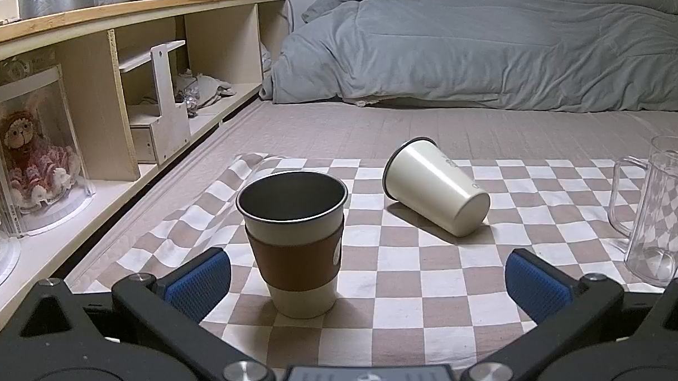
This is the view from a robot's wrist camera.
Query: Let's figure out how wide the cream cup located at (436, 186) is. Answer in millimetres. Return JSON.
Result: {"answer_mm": 66}
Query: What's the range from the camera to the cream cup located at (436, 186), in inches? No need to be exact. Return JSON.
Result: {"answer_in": 17}
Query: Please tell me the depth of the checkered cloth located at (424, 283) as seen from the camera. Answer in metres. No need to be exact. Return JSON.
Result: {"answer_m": 0.36}
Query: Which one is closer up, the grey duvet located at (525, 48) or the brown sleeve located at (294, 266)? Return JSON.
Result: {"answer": "brown sleeve"}
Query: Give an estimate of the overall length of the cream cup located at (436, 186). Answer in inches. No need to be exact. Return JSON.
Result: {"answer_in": 5}
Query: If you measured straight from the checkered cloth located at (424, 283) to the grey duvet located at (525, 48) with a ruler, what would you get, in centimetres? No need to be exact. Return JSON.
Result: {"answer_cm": 97}
